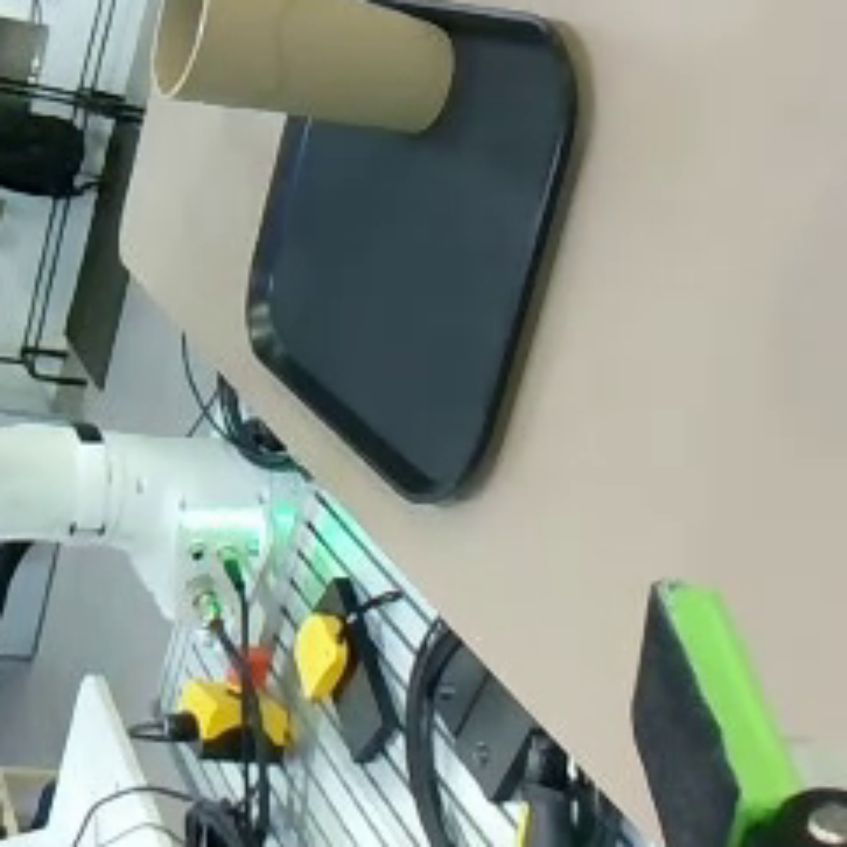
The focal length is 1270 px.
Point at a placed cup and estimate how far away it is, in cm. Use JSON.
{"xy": [264, 40], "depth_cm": 66.0}
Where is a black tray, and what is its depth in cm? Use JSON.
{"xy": [404, 243], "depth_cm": 74.5}
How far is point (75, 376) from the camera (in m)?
4.621
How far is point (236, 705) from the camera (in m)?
1.095
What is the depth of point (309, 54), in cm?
67.3
